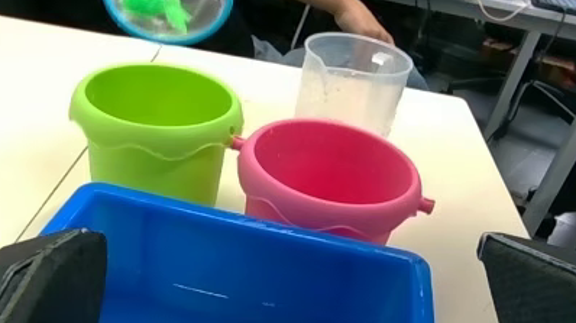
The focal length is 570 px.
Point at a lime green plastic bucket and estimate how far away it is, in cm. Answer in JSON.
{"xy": [190, 110], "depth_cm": 42.6}
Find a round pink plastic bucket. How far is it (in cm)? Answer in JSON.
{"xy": [326, 175], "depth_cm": 39.5}
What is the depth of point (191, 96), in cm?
42.2
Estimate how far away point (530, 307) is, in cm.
8.5
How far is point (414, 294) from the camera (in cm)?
27.8
